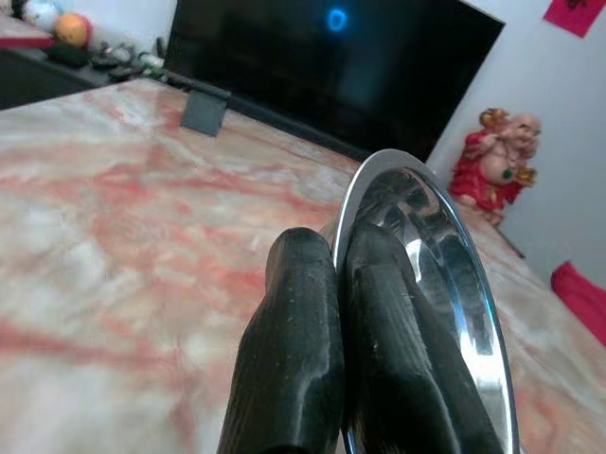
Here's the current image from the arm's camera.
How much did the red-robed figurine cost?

I can't tell its price from the photo.

Is point (246, 127) more in the foreground than point (130, 322)?

Nope.

Tell me how far into the scene point (498, 253) sits, measured from the camera. Reply in plain English.

From the viewpoint of this photo, point (498, 253) is 75.6 centimeters away.

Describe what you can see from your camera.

My two dark gripper fingers are pinching the rim of a shiny metal dish above a marbled white and reddish surface. Behind it are a large black screen and a figurine in red, with some small blurry items at the far left. A pinkish-red piece hangs on the pale wall, and something red lies at the right edge.

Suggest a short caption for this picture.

Gripper holding a shiny metal dish

What's the z-distance of the bowl located at (430, 274) from the camera? Reply in plain English.

The camera is separated from the bowl located at (430, 274) by 19.7 centimeters.

